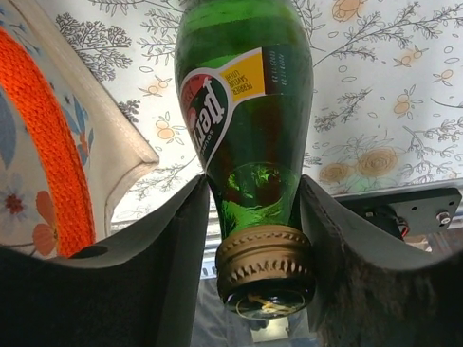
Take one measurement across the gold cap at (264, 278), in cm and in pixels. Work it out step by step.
Physical span ≈ 2.7 cm
Endpoints: (261, 226), (268, 318)
Span in the image = √((268 - 261)² + (318 - 226)²) = 92 px
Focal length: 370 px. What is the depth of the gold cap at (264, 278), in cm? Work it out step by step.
Depth = focal length × physical span / span in the image = 370 × 2.7 / 92 = 10.9 cm
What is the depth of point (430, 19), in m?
0.26
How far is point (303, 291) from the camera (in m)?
0.10
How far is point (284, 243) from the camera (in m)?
0.10
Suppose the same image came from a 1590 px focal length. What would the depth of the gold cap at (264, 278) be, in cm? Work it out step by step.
Depth = focal length × physical span / span in the image = 1590 × 2.7 / 92 = 46.7 cm
